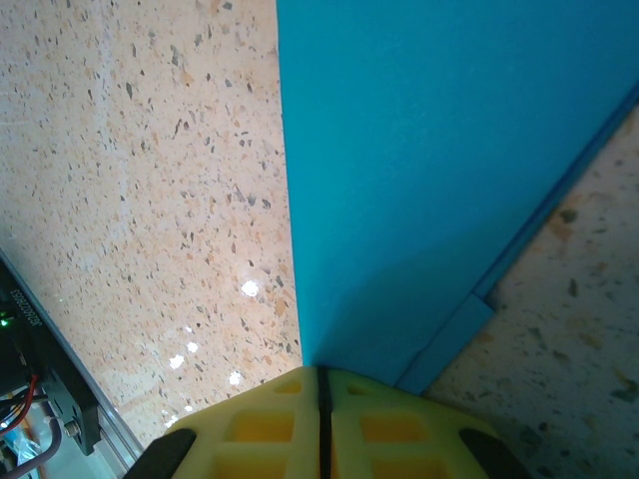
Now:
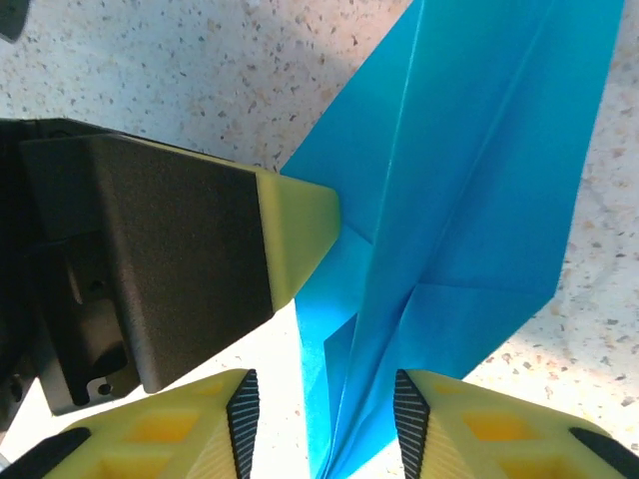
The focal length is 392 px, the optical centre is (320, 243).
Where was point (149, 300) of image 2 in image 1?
moved
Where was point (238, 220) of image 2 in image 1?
moved
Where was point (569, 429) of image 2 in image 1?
on the gripper
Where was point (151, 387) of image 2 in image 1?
moved
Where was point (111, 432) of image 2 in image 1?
on the gripper
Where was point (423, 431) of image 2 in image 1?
on the gripper
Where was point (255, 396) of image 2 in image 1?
on the gripper
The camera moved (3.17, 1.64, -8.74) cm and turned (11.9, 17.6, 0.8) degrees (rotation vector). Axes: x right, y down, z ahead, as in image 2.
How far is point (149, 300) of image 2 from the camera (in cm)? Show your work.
Match in image 1: it moved, so can't triangulate
Depth by eye ~ 8.2 cm
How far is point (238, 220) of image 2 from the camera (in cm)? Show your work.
Match in image 1: it moved, so can't triangulate
Depth by eye ~ 8.8 cm
